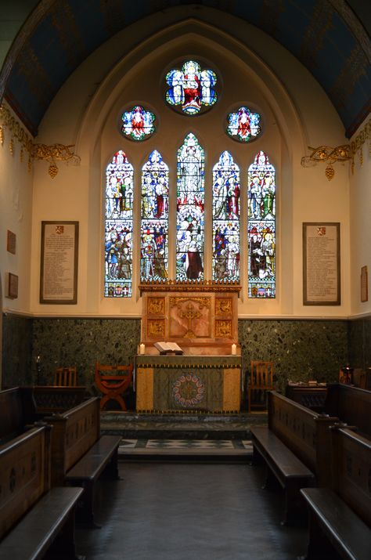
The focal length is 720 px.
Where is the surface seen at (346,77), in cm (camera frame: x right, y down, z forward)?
(308, -387, 1378)

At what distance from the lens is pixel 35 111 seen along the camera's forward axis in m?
14.6

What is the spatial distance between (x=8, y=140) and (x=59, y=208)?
2.20 m

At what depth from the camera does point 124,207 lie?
50.8 feet

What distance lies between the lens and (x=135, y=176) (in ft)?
50.9

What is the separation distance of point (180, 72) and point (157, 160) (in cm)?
204

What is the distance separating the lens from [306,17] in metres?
13.6

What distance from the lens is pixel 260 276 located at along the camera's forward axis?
603 inches

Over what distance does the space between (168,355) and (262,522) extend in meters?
6.62

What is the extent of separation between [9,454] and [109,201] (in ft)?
37.8

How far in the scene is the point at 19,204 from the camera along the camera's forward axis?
13797 millimetres

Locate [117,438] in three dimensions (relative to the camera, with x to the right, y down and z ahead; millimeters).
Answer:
(-812, 1874, 8531)

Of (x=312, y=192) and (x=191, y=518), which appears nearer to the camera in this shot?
(x=191, y=518)

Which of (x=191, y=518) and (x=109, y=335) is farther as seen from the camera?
(x=109, y=335)

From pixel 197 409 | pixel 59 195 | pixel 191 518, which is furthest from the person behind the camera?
pixel 59 195

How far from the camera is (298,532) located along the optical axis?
5820mm

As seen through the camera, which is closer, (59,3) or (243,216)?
(59,3)

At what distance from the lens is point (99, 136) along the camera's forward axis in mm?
15336

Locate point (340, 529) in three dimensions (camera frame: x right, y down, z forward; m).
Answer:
(0.91, 1.46, 4.23)

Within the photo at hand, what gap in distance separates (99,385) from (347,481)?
30.9 feet

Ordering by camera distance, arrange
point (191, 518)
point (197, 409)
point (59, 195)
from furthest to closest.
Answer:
point (59, 195), point (197, 409), point (191, 518)

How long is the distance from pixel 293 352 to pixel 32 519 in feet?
34.9

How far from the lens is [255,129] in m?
15.7
